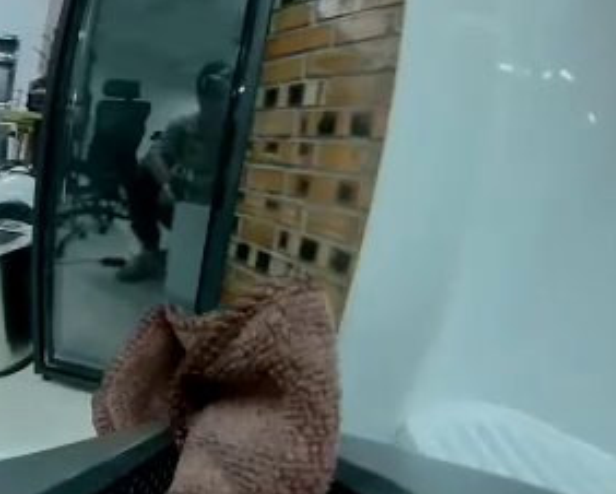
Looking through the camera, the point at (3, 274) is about 501 mm away.
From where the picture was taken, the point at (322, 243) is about 621 mm away.
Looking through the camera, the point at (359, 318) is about 89 mm away.
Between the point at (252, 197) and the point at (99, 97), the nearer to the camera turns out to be the point at (99, 97).
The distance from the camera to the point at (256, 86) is 509 mm.
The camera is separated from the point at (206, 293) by 565 mm.
